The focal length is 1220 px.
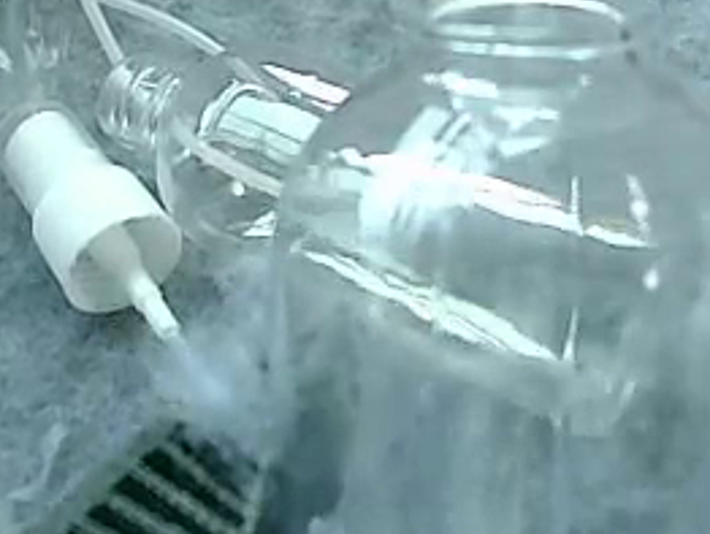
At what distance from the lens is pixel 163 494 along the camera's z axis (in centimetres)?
11.0

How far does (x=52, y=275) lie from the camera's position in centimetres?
23.2

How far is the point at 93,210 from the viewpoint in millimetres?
217

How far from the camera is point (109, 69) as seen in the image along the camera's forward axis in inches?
10.32

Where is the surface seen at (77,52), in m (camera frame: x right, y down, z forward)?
(-0.060, -0.046, 0.265)

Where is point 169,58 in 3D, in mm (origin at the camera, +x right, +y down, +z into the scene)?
(-40, -44, 260)

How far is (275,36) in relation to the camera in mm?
267

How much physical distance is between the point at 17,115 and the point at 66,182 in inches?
1.50

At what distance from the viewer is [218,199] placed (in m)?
0.23

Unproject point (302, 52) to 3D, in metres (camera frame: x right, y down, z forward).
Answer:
(-0.012, -0.047, 0.264)

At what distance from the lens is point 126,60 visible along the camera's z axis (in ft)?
0.85

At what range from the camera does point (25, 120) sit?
0.805 feet

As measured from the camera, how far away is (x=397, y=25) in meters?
0.27
